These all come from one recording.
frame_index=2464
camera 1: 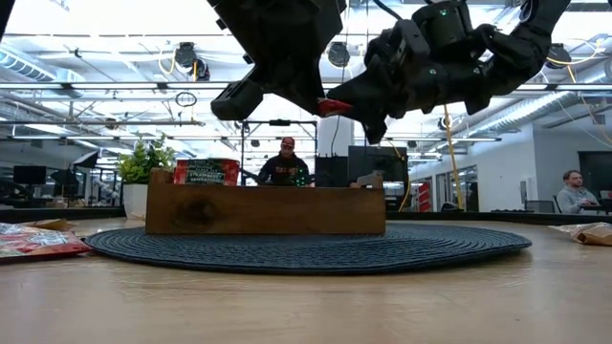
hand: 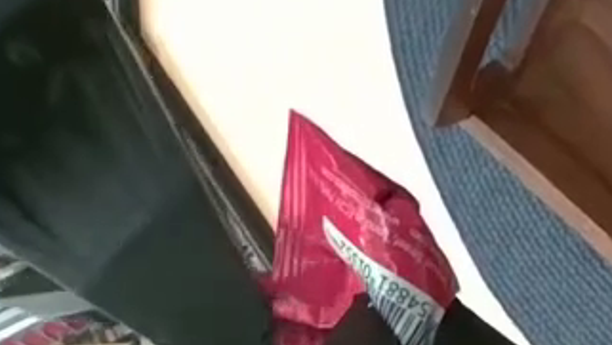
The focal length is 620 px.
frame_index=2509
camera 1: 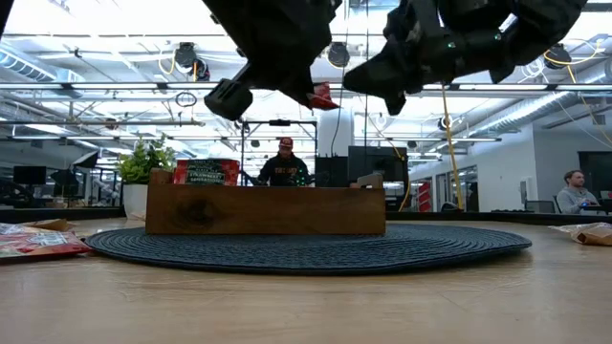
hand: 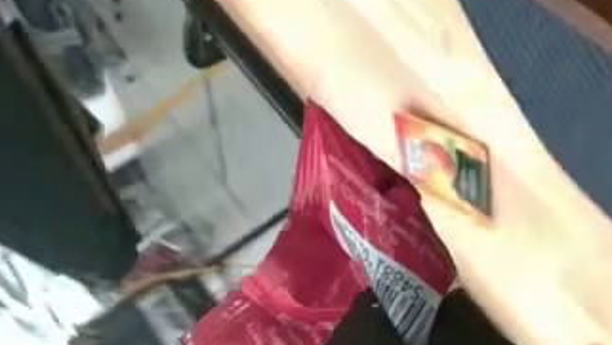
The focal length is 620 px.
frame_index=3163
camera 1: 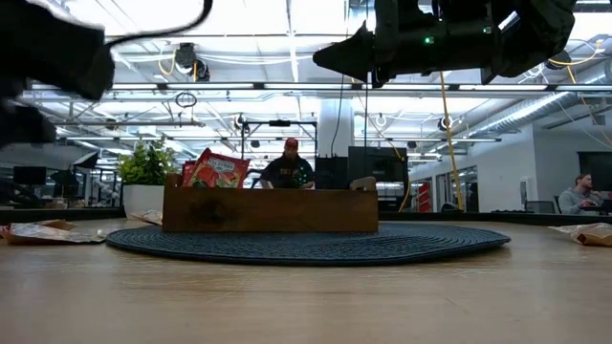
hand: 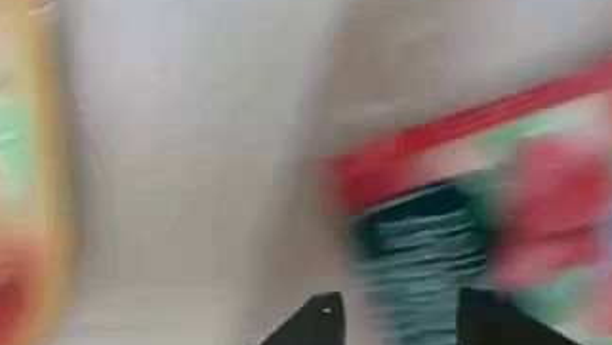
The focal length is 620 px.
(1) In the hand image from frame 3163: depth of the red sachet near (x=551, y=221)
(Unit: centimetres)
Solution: 11 cm
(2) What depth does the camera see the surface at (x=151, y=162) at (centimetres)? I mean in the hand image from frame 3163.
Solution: 11 cm
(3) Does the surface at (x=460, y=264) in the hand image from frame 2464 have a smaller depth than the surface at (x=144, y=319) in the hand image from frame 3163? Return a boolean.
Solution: false
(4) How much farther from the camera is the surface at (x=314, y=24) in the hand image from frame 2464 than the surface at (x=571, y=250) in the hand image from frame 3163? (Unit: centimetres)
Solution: 24 cm
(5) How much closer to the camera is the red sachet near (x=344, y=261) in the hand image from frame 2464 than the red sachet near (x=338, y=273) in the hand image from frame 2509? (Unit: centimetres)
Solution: 2 cm
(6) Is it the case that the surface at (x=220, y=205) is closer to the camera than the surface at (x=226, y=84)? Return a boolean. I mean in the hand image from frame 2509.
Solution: false
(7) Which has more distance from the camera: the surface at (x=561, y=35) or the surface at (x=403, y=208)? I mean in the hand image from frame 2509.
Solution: the surface at (x=561, y=35)
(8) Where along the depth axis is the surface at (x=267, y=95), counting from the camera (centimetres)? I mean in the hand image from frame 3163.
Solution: 11 cm
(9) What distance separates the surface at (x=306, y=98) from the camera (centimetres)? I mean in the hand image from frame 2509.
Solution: 51 cm
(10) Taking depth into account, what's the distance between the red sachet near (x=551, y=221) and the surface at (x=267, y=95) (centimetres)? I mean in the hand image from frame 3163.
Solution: 6 cm
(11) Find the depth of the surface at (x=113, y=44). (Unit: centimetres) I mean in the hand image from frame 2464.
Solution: 11 cm
